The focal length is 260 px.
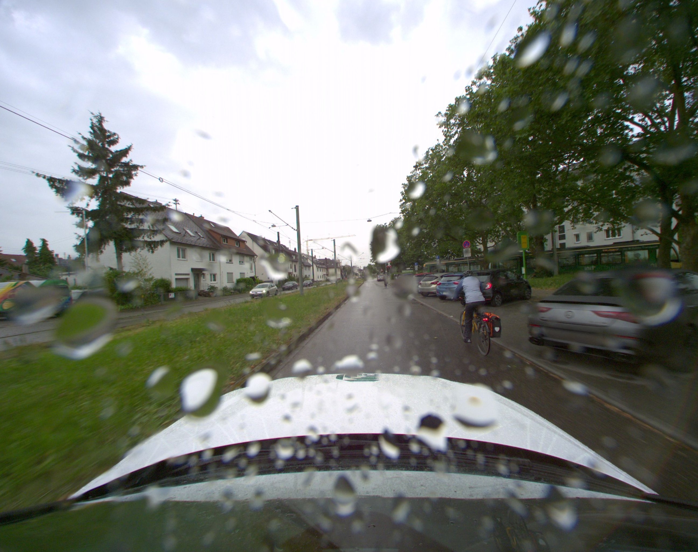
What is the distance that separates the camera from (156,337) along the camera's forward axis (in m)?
6.49

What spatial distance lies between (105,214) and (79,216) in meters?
1.46

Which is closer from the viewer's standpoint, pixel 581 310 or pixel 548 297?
pixel 581 310

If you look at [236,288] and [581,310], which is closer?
[581,310]

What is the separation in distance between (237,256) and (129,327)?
34416 millimetres

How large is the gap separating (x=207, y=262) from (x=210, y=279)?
224 centimetres

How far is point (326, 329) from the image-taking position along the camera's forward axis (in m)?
7.76

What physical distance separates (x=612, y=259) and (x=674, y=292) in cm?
3201

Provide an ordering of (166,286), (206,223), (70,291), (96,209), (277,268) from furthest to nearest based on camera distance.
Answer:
(277,268)
(206,223)
(166,286)
(96,209)
(70,291)

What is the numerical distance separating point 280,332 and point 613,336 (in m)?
6.02

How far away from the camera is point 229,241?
41.1m

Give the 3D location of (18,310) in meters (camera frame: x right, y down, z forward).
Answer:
(-20.41, 2.17, 15.92)

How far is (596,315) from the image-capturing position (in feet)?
12.4

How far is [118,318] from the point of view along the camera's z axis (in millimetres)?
15930

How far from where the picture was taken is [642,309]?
3.61 m

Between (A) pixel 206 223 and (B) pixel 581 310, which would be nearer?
(B) pixel 581 310

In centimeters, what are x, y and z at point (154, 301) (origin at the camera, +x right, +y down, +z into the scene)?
(-1713, 227, 2246)

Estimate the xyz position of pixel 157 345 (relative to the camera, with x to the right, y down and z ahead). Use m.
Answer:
(-4.04, 1.44, 5.38)

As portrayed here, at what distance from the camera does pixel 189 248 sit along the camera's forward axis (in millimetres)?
31098

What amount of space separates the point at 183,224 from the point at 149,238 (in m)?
12.4

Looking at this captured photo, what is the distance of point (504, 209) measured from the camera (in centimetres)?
1964

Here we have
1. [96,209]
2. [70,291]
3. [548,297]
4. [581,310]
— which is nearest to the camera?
[581,310]

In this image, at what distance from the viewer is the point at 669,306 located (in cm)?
365
